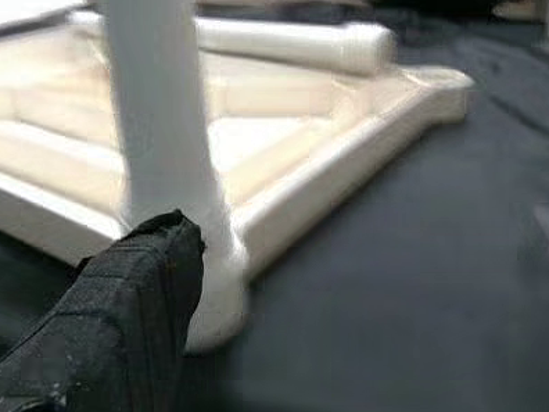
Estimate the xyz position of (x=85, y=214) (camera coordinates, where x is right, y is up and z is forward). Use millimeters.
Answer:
(-101, -4, 313)

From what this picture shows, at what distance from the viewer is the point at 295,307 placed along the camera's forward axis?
0.287 m

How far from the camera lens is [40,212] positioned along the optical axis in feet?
1.081

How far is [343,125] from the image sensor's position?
48.1 centimetres

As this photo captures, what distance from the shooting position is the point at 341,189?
377 millimetres

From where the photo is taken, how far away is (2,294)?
311mm

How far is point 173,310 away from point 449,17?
87.4cm

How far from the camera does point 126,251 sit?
0.089m

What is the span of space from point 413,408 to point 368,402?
19mm

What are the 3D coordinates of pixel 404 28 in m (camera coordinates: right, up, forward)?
(0.191, 0.262, 0.803)

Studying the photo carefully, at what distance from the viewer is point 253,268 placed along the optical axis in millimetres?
306

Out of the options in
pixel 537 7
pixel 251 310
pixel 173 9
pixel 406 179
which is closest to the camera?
pixel 173 9

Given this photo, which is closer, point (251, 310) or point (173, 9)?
point (173, 9)

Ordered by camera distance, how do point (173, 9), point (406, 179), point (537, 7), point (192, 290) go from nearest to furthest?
point (192, 290) < point (173, 9) < point (406, 179) < point (537, 7)

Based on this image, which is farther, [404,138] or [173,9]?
[404,138]

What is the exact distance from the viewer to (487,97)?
540 mm

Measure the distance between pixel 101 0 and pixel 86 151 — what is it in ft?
0.908

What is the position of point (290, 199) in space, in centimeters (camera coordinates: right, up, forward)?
(1.0, 0.4, 32.6)

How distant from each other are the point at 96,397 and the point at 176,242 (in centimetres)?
3.5

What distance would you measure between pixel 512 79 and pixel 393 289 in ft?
1.311

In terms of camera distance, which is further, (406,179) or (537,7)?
(537,7)

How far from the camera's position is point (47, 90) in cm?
51.1

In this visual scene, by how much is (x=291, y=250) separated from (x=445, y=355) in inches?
4.37
